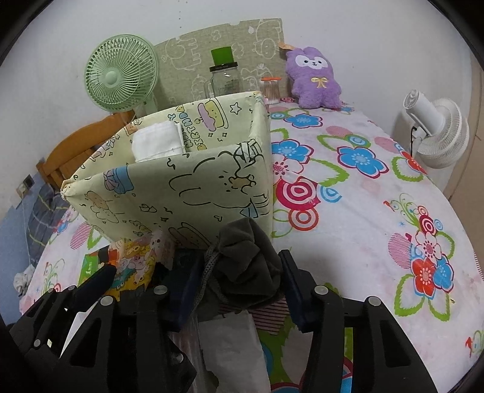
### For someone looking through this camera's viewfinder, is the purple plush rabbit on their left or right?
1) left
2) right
2) right

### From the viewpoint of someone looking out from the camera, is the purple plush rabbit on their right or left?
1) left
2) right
2) right

